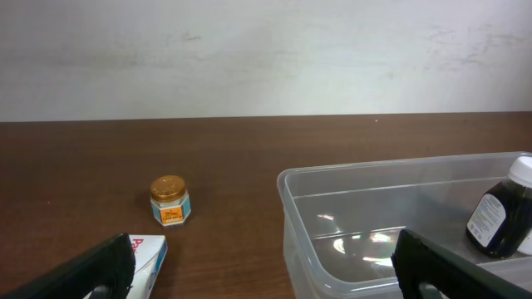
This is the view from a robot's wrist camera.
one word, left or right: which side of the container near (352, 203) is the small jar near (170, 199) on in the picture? Left.
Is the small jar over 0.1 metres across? Nope.
